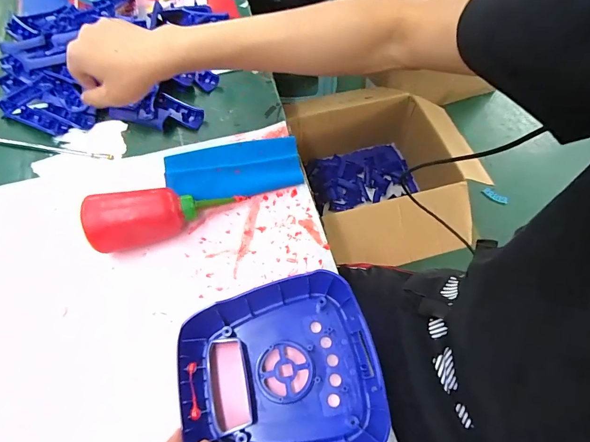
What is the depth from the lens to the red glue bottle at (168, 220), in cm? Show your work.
Opposite edges: (80, 214), (247, 197)
Real size parallel to the image plane: about 19.1 cm
Size in the image = sqrt((247 - 80)^2 + (214 - 197)^2) = 168 px
Focal length: about 350 px
Depth = focal length * real size / size in the image = 350 * 19.1 / 168 = 39.8 cm
